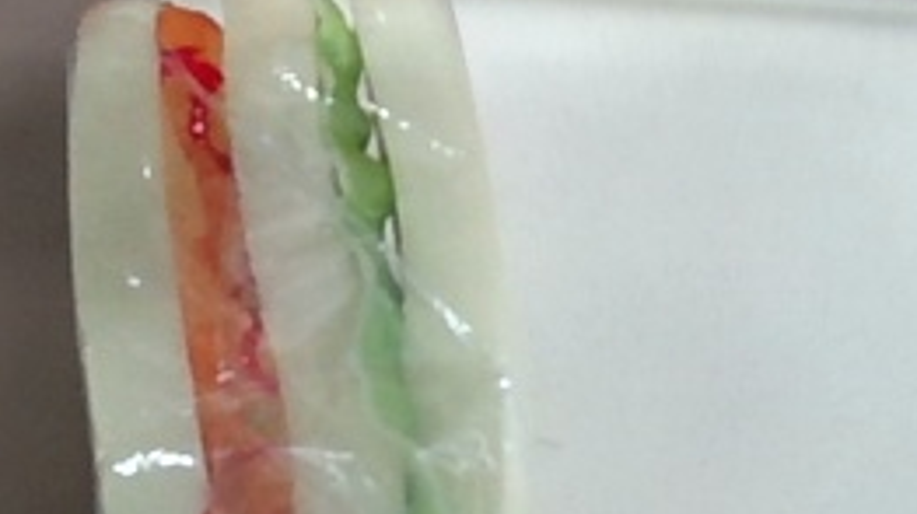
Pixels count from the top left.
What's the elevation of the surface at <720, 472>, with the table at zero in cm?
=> 0.0 cm
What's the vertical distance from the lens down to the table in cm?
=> 28.0 cm
